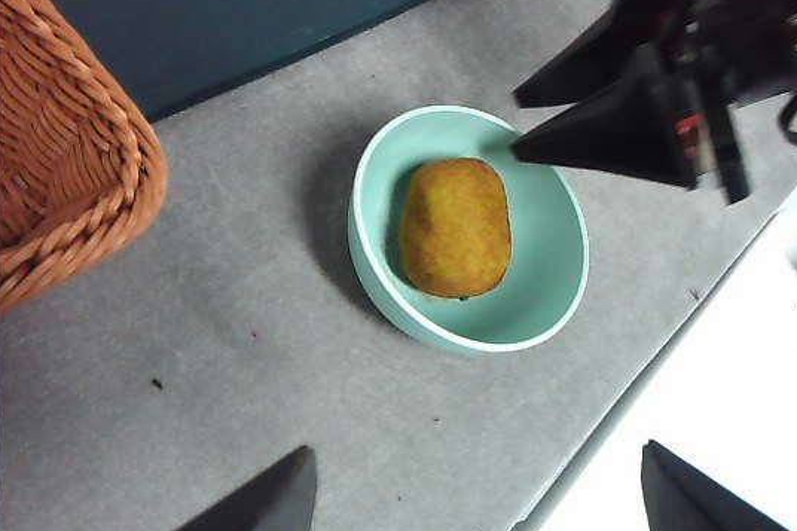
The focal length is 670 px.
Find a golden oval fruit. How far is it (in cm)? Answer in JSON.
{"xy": [457, 226], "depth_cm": 31.6}
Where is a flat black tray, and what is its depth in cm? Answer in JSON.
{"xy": [219, 3], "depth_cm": 33.8}
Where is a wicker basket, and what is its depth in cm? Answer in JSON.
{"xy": [54, 137], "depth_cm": 25.0}
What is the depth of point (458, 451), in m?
0.326
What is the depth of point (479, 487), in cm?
32.4
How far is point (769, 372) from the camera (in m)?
0.447
